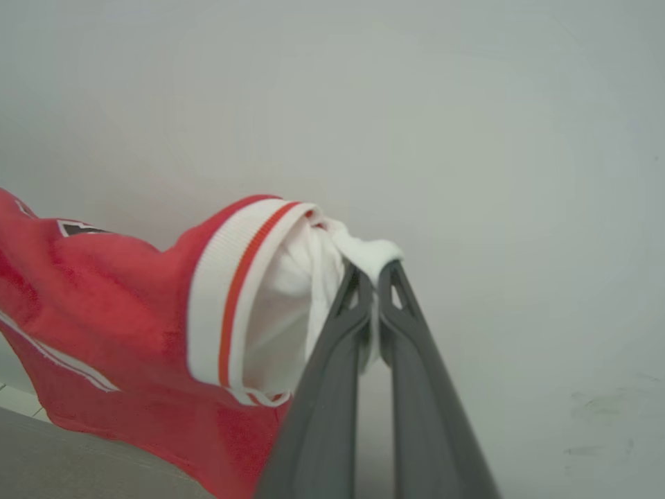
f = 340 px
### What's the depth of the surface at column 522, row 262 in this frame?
I'd say 0.326 meters.

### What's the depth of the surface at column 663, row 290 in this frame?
I'd say 0.312 meters.

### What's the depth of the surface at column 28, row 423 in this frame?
I'd say 0.424 meters.

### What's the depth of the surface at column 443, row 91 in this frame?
I'd say 0.276 meters.

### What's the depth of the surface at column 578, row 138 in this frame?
I'd say 0.271 meters.

